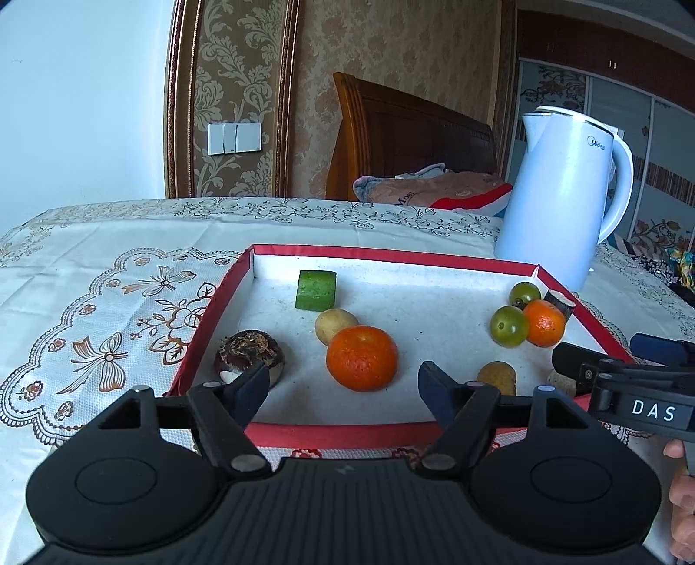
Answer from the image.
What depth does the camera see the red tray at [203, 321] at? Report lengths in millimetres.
~190 millimetres
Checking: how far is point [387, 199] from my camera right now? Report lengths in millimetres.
~1047 millimetres
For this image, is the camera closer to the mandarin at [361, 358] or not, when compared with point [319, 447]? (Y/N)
N
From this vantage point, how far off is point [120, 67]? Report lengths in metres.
~0.524 metres
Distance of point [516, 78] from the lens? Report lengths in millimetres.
~2560 millimetres
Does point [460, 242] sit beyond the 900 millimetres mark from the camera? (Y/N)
N
